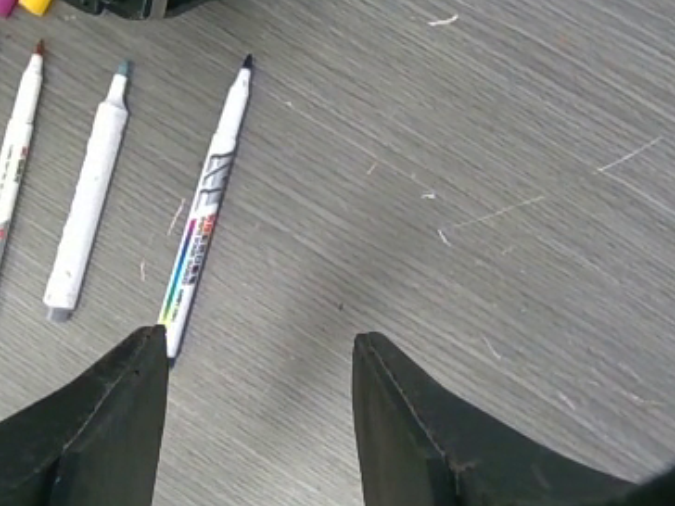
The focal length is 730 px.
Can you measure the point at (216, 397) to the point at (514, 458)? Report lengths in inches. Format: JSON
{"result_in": 9.0}

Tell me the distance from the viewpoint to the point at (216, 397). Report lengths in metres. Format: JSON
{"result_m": 0.297}

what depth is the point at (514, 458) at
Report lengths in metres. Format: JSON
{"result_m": 0.082}

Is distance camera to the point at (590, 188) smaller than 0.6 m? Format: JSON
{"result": true}

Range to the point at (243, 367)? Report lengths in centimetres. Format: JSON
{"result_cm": 29.8}

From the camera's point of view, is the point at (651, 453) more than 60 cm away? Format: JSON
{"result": false}

